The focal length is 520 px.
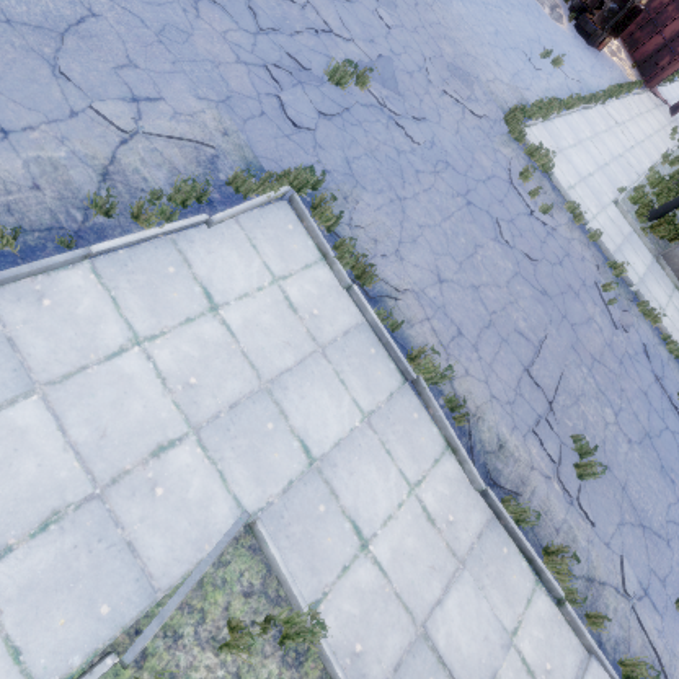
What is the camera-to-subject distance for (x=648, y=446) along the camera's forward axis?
10.6m

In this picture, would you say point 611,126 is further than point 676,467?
Yes

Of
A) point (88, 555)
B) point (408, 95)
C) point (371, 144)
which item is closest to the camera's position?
point (88, 555)

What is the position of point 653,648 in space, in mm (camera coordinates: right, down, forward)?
(4315, 4262, 7960)

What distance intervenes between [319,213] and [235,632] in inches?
200

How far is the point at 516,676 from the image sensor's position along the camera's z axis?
20.6 feet

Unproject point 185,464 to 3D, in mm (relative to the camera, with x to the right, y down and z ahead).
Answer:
(-1449, 1145, 4823)

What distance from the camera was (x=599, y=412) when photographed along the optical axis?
998cm

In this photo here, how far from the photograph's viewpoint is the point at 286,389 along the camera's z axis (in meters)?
5.87

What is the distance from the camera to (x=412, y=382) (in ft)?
23.6

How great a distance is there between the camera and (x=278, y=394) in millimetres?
5778

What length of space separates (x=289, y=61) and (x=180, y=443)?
6896 mm

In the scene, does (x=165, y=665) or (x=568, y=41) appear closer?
(x=165, y=665)

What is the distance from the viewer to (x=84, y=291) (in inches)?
191

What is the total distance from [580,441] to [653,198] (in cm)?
1353

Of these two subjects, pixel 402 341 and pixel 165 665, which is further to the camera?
pixel 402 341

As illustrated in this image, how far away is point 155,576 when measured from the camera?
14.2 feet

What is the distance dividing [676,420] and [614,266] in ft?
12.6

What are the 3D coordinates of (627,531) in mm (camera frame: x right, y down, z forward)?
(4499, 2991, 8894)

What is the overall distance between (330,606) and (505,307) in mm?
6122

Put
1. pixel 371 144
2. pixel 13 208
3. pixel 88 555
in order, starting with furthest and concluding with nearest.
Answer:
1. pixel 371 144
2. pixel 13 208
3. pixel 88 555

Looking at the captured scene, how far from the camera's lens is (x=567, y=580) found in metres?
7.28

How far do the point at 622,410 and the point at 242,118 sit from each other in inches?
345
